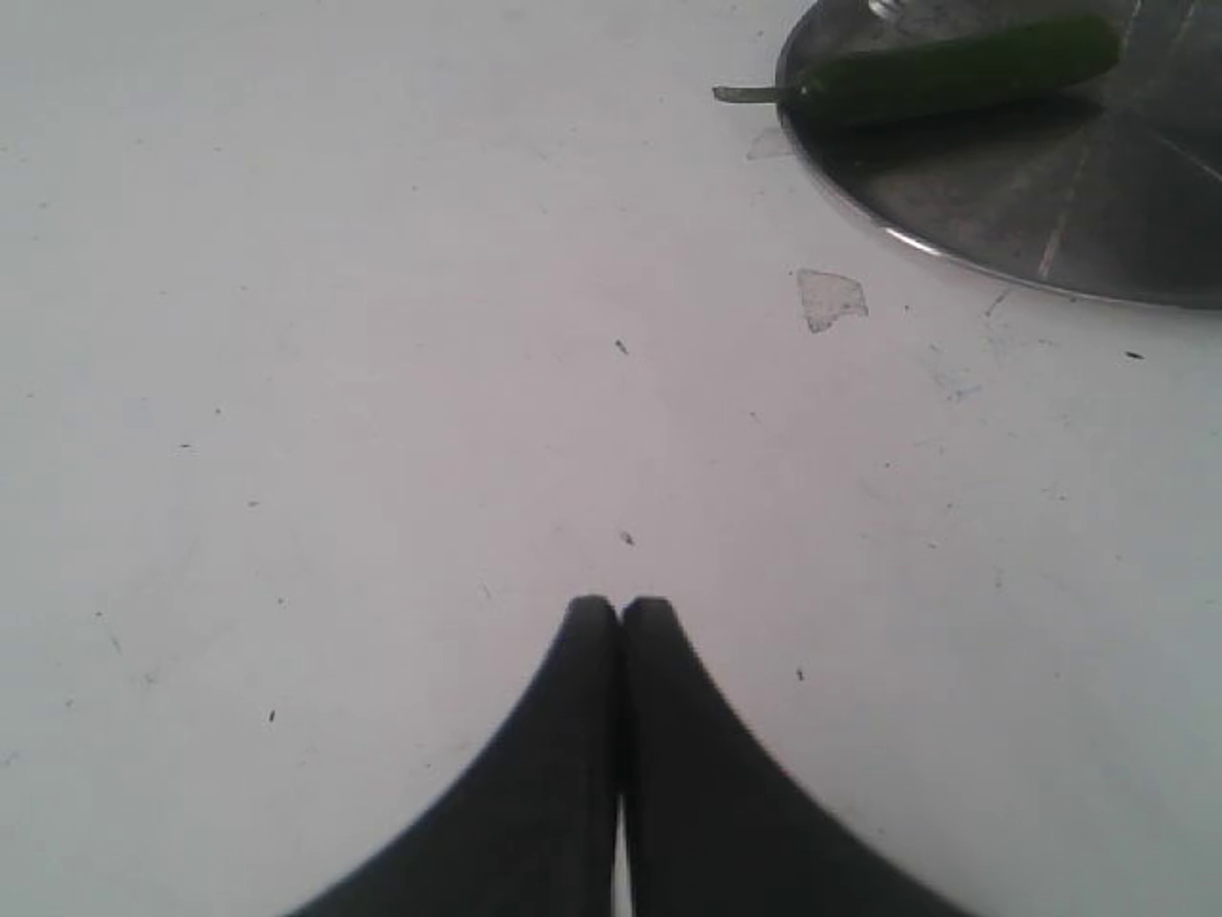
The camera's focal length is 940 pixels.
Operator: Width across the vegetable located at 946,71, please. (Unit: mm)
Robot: Approx. 28 mm
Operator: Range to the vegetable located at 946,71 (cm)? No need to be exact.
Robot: Approx. 35 cm
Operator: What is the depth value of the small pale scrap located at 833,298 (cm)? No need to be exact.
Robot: Approx. 30 cm
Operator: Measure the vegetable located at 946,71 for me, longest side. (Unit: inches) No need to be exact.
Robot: Approx. 5 in
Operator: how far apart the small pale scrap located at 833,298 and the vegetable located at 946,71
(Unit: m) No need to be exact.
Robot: Approx. 0.11 m
